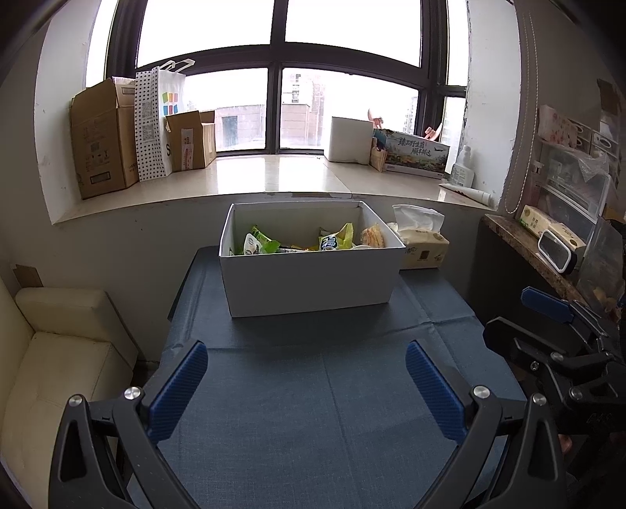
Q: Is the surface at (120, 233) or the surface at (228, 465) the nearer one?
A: The surface at (228, 465).
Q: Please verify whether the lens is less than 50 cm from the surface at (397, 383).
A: Yes.
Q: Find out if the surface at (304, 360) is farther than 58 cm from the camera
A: No.
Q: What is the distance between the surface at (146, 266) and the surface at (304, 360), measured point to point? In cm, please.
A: 52.0 cm.
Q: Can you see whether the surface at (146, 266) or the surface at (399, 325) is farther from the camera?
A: The surface at (146, 266).
